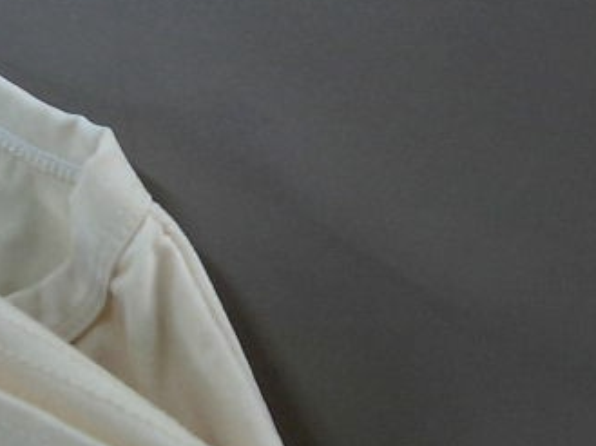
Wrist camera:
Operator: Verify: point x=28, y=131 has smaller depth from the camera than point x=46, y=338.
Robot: No.
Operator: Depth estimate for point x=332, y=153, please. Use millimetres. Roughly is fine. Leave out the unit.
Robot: 210
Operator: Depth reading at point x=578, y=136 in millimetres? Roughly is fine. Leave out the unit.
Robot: 203
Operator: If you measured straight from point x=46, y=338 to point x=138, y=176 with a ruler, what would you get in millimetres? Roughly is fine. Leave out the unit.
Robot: 52
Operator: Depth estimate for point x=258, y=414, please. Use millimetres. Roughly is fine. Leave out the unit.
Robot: 190
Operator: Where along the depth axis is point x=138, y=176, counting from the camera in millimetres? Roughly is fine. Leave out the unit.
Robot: 215
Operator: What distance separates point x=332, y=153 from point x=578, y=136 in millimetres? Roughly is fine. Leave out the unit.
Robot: 58
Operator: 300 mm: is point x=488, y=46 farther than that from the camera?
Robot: No.
